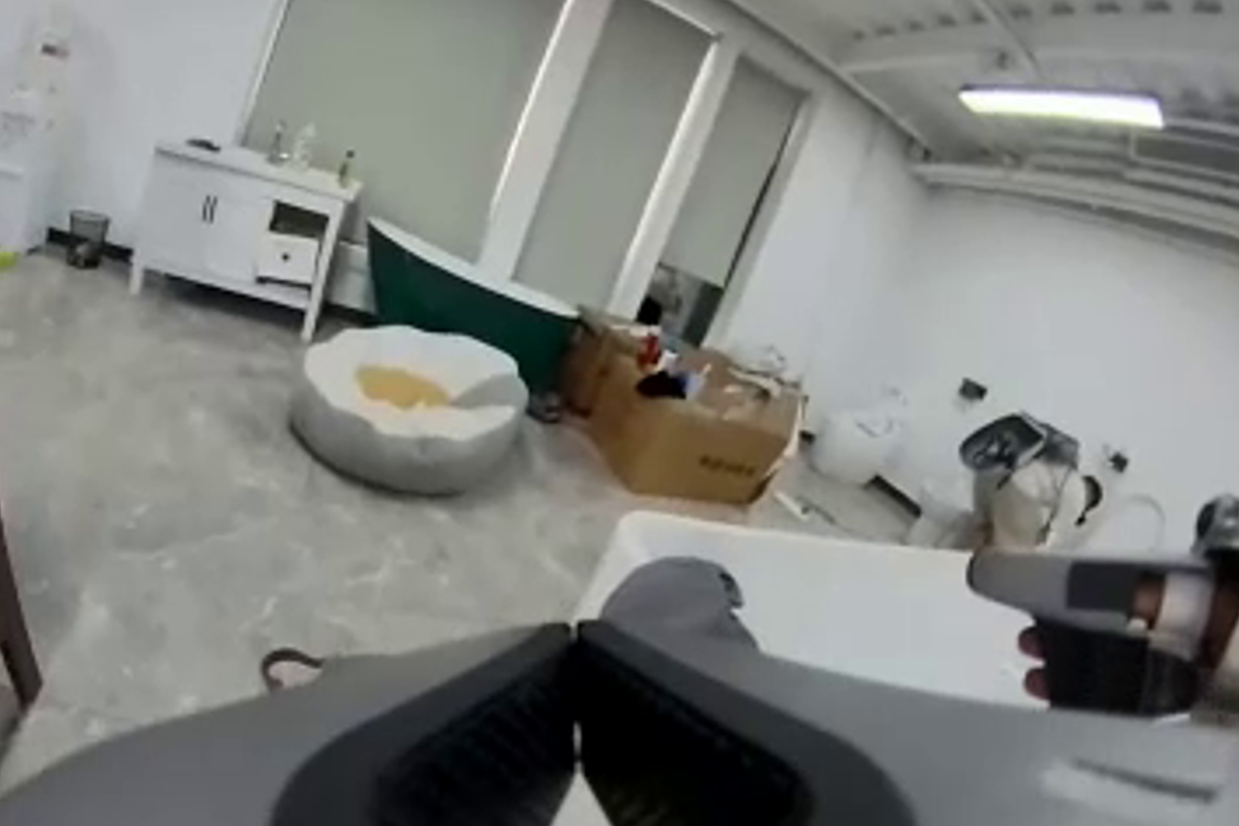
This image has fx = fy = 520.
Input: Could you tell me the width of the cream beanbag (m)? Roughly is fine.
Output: 0.8 m
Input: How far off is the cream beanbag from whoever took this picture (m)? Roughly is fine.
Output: 1.8 m
